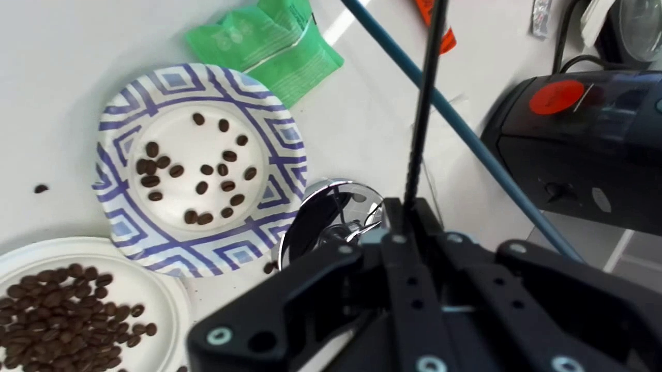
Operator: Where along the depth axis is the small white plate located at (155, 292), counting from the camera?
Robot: Roughly 29.0 cm.
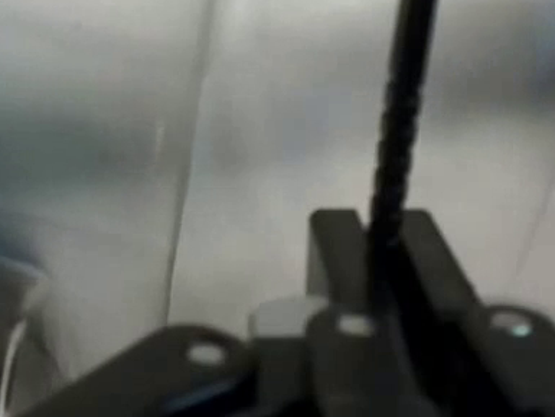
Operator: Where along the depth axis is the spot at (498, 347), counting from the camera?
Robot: Roughly 12.7 cm.
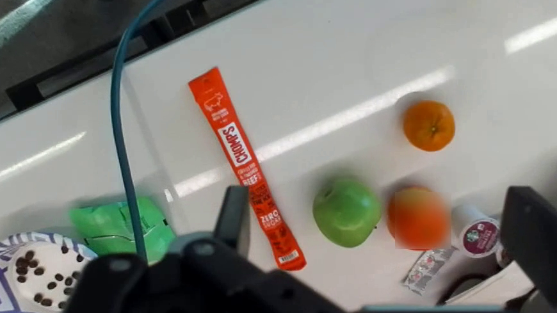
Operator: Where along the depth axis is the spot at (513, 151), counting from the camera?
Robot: Roughly 52.5 cm.
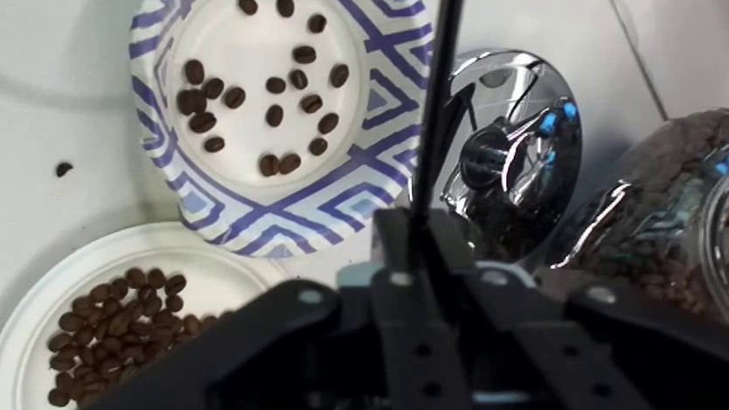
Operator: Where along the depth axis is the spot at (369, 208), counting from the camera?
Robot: Roughly 30.6 cm.
